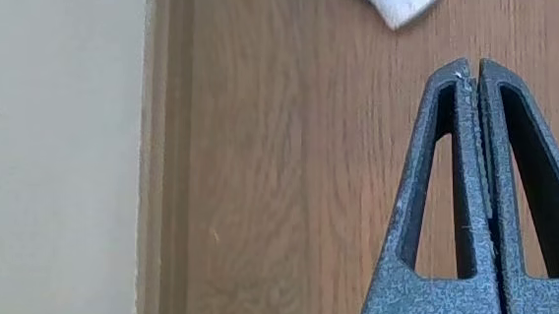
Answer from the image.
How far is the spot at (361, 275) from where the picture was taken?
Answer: The spot at (361, 275) sits about 64.8 centimetres away.
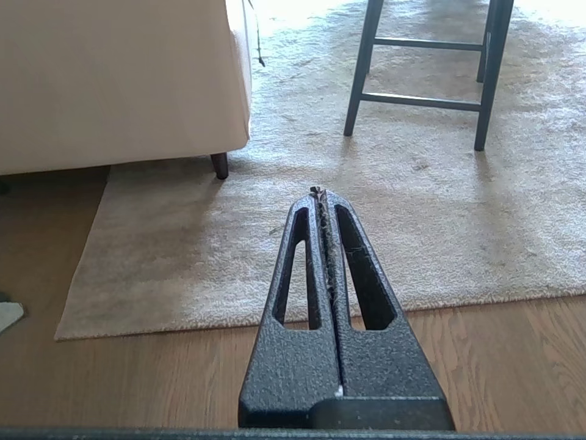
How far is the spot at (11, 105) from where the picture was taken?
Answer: The spot at (11, 105) sits about 81.5 centimetres away.
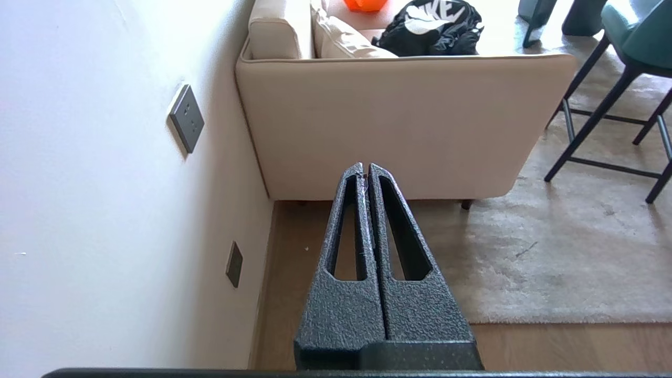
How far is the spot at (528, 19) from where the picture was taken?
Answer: The spot at (528, 19) sits about 231.0 centimetres away.
